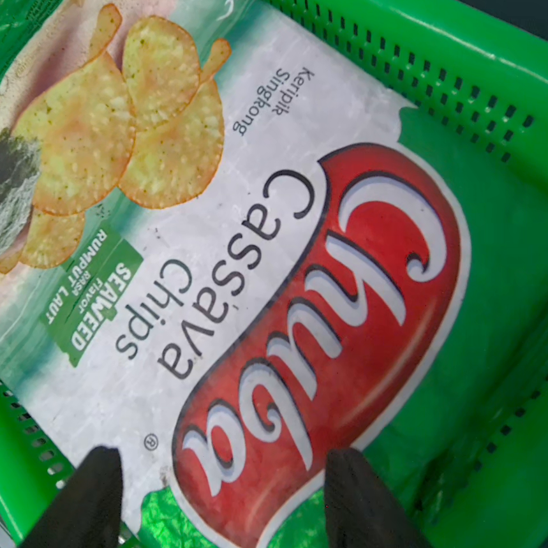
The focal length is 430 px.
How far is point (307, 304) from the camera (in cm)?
15.4
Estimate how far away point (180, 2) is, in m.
0.195
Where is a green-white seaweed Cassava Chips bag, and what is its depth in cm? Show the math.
Location: (249, 277)
Edges: (70, 458), (340, 54)
Span in the image = sqrt((340 - 70)**2 + (458 - 54)**2) = 486 px
True span ~ 18.5 cm
Depth = focal length * true span / span in the image = 430 * 18.5 / 486 = 16.4 cm
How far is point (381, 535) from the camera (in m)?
0.068
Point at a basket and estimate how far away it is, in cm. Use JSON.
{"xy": [525, 101], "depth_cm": 16.5}
